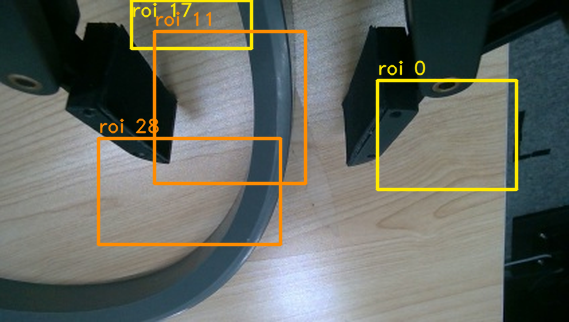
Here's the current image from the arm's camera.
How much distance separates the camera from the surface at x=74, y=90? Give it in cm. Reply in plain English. It's roughly 6.2 cm from the lens.
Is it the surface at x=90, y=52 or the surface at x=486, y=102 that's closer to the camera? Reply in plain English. The surface at x=90, y=52.
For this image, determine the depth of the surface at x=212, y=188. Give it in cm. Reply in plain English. It's roughly 12.6 cm from the lens.
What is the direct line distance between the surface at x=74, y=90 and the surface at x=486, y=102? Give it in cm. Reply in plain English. About 12.6 cm.
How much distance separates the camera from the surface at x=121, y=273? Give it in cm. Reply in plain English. Its depth is about 15.6 cm.
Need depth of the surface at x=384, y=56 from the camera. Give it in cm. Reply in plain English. Roughly 6.5 cm from the viewpoint.
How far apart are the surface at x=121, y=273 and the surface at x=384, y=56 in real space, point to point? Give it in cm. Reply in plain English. Around 16.5 cm, point to point.
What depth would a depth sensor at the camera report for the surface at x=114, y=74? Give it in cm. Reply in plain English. Around 6.6 cm.
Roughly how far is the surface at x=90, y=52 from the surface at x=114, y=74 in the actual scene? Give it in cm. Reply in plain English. roughly 0.7 cm
